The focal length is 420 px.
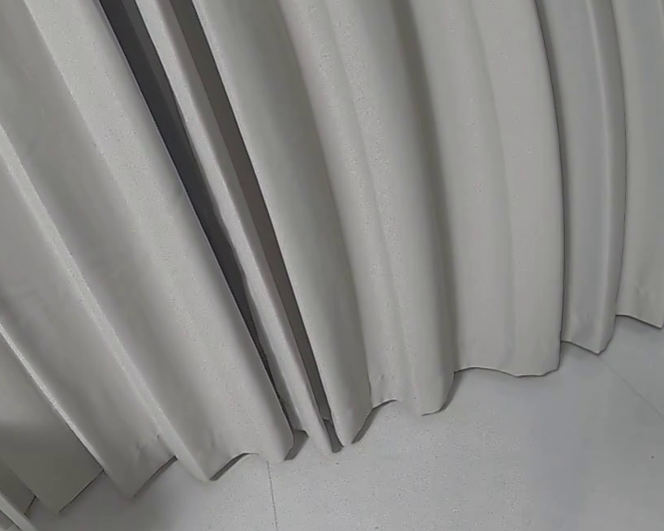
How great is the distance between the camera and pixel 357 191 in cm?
71.0

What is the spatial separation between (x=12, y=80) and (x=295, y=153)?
436 mm

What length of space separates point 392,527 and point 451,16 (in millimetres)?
840

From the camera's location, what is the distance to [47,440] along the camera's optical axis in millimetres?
748

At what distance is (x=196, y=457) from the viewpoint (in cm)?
76.8

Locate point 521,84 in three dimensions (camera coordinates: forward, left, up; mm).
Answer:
(660, -306, 291)

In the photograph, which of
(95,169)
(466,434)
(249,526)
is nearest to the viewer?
(95,169)

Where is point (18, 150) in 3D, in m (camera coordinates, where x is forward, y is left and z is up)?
(0.501, 0.436, 0.192)

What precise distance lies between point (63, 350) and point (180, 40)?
1.882 ft

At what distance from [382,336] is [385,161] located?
1.112 feet

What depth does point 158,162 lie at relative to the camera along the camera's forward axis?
1.872 feet

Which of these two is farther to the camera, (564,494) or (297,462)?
(297,462)

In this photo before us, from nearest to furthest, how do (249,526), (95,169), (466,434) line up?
(95,169)
(249,526)
(466,434)

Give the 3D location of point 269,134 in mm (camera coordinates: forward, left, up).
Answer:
(592, 82, 187)

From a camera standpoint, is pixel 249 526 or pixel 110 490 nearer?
pixel 249 526

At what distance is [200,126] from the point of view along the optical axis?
54.6 cm

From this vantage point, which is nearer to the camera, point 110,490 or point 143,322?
point 143,322

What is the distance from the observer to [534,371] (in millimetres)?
880

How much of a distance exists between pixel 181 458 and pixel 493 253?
758mm

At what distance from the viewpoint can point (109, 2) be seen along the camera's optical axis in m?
0.505

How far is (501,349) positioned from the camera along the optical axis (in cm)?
88.5

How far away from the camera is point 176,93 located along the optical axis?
53.1 centimetres

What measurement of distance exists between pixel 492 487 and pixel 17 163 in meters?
0.952
